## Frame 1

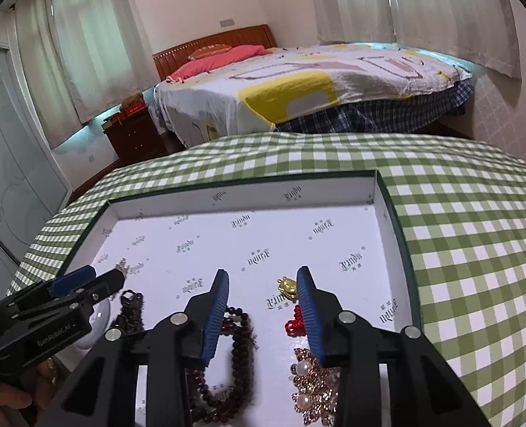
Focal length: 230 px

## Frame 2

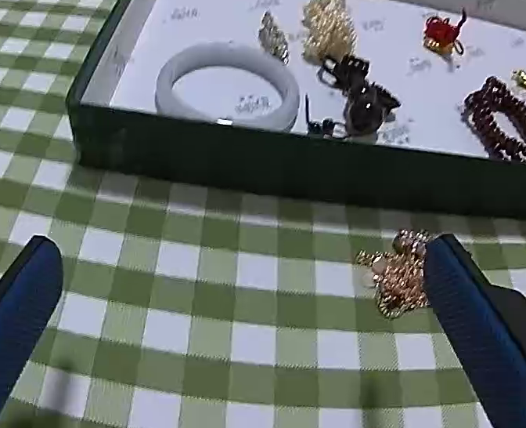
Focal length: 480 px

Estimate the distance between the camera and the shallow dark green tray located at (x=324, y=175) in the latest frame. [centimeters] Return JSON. {"result_cm": 18.5}
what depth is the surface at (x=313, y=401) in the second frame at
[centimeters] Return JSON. {"result_cm": 14.7}
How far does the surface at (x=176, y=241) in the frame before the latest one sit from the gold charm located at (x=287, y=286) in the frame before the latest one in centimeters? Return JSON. {"result_cm": 12.3}
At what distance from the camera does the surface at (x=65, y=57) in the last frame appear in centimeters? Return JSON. {"result_cm": 23.2}
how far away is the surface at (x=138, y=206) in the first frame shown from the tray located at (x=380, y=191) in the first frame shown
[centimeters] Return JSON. {"result_cm": 26.5}
